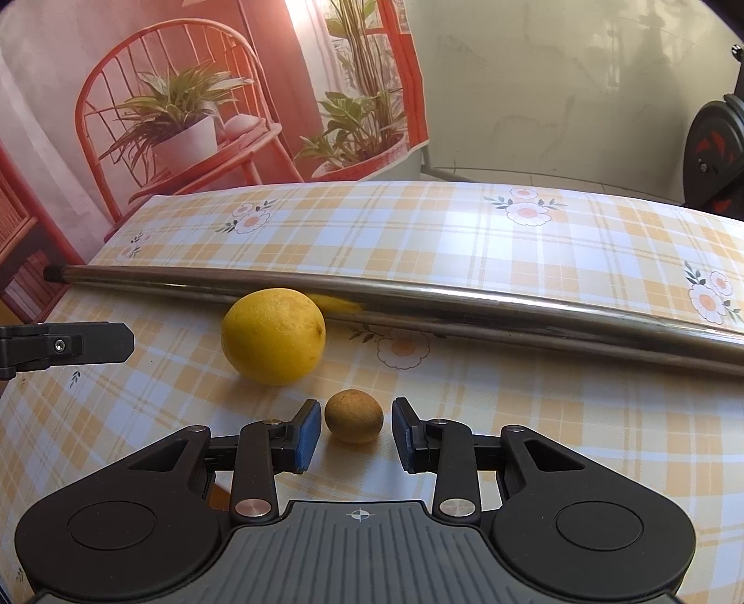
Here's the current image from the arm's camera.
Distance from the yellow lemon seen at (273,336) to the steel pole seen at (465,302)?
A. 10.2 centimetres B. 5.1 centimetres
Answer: A
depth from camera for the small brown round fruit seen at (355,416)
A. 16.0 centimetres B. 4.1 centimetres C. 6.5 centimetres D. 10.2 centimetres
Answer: A
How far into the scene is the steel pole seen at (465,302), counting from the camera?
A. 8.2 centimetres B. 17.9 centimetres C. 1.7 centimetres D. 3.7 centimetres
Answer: B
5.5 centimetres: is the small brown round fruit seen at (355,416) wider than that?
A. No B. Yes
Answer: A
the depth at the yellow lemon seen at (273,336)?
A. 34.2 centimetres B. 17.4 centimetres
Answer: B
